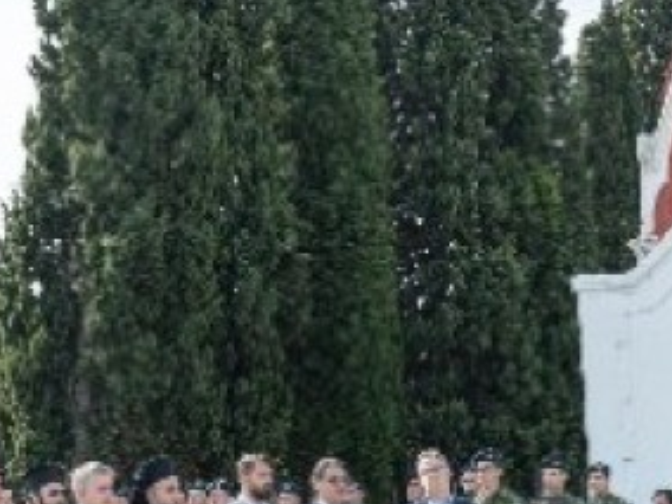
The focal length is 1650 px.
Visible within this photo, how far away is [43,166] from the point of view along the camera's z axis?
64.8ft

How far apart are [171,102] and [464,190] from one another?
5476mm

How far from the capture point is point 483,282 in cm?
2297

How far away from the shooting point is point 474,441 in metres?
22.9

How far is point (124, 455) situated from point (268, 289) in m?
2.83

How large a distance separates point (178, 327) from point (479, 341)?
529cm

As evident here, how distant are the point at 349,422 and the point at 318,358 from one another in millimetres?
945

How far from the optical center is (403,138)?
24.0 meters

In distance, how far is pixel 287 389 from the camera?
20.6 metres

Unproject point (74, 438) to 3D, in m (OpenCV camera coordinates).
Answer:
(-3.05, 2.17, 18.96)

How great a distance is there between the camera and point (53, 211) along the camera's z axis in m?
19.7

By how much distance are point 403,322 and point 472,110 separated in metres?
3.12

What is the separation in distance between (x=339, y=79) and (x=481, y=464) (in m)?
11.8

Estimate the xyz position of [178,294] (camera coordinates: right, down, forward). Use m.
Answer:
(-1.85, 0.50, 19.28)

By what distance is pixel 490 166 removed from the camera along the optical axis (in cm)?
2364

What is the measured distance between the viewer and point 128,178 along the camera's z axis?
19307 millimetres

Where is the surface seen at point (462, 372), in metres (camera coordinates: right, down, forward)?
(1.74, 1.68, 22.97)

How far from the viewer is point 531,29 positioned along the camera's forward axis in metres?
24.8
